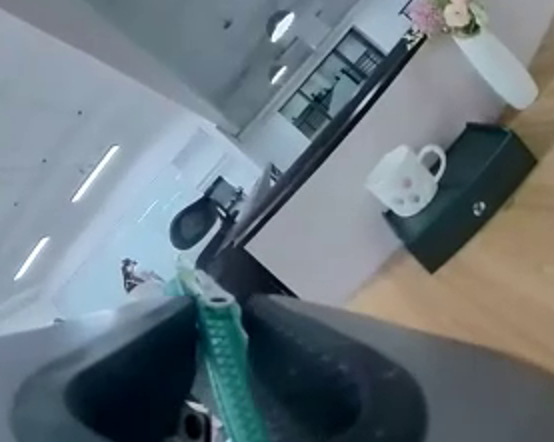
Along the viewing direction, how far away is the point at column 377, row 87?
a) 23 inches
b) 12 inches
a
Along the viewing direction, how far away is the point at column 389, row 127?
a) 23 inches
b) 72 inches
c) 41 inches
a
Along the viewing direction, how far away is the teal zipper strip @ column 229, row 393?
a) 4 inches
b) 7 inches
a
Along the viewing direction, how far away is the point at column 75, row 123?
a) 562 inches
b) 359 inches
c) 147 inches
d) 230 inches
c
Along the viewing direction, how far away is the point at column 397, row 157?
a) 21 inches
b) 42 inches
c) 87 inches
a
